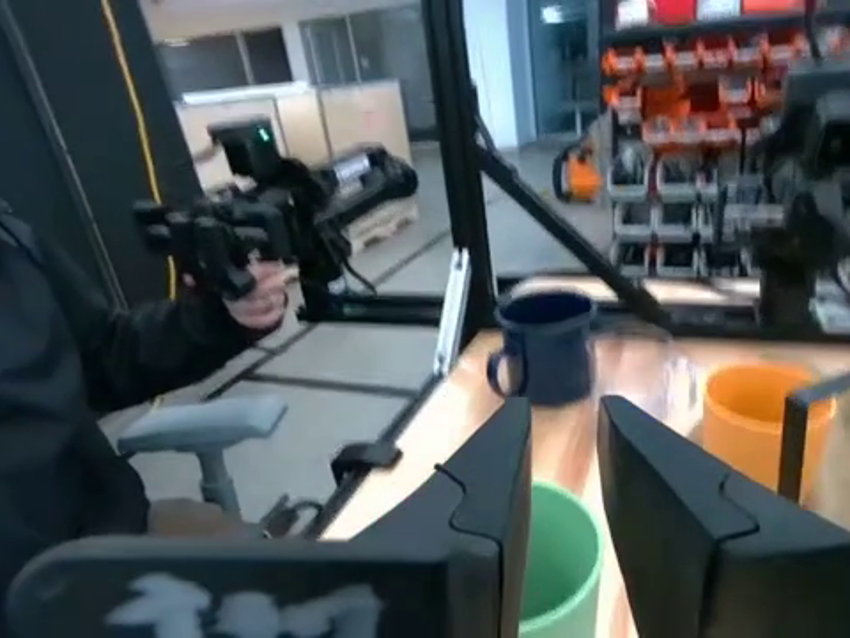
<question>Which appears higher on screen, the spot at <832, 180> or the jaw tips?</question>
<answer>the spot at <832, 180></answer>
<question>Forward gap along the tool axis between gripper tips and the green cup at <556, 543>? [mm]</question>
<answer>~126 millimeters</answer>
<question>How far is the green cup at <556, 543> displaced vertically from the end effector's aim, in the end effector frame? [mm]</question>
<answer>down 141 millimeters</answer>
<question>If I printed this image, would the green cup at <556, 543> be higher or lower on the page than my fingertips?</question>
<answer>lower</answer>
